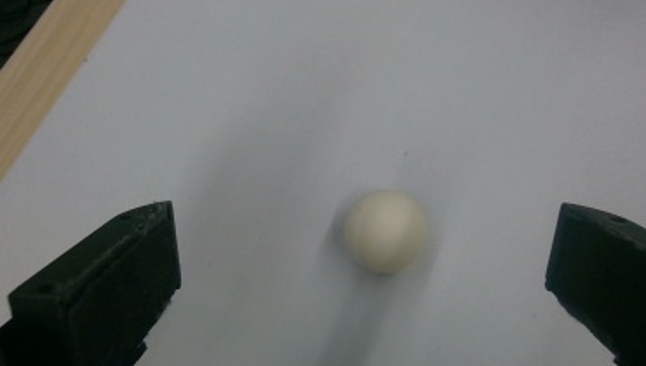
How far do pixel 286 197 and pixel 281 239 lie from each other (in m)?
0.024

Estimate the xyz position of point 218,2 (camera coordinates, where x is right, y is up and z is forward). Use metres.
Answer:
(-0.076, 0.131, 0.276)

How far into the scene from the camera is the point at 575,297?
80mm

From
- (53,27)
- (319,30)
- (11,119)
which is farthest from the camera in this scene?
(53,27)

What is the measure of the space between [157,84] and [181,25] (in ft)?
0.164

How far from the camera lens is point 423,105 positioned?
0.733 ft

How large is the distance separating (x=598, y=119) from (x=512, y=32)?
0.238ft

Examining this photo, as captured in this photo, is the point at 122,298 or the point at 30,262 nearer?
the point at 122,298

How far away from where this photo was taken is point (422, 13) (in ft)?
0.807

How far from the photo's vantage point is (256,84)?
24.6 cm

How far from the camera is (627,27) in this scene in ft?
0.726

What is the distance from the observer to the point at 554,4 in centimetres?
23.4

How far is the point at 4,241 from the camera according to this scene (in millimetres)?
235

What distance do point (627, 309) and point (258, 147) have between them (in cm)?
19.4

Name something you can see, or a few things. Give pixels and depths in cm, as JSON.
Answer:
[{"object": "ball", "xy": [385, 232], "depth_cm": 16.5}]

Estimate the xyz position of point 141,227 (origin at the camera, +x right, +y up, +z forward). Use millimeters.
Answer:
(-36, -9, 75)

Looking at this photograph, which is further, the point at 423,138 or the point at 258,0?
the point at 258,0

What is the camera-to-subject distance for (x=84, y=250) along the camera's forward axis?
0.218 feet
